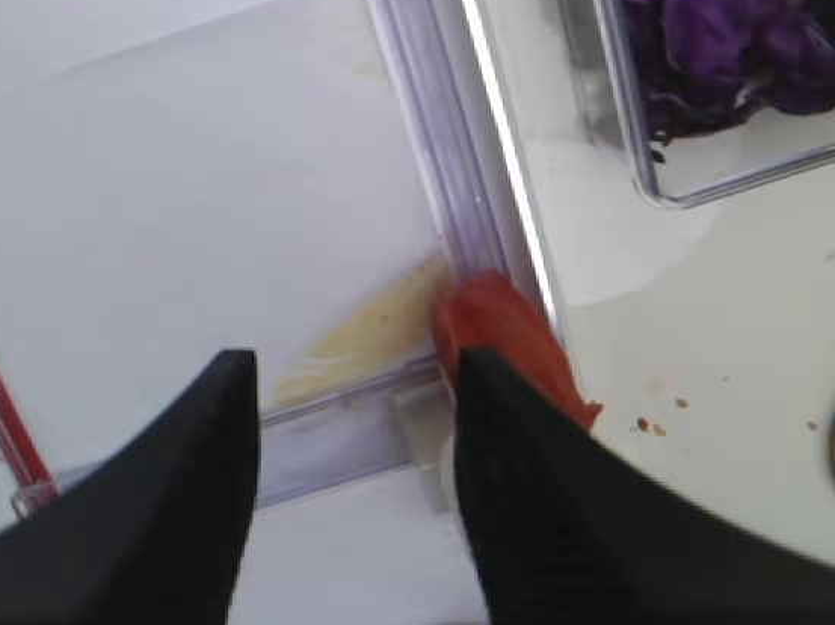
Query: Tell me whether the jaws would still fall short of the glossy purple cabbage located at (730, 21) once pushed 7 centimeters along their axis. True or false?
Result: true
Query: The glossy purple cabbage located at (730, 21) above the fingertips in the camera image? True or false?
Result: true
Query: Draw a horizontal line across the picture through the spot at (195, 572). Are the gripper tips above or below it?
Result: above
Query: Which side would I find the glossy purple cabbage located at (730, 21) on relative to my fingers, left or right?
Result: right
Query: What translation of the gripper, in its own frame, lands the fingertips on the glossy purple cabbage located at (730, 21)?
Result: right by 10.0 centimeters; up by 5.0 centimeters; forward by 10.2 centimeters
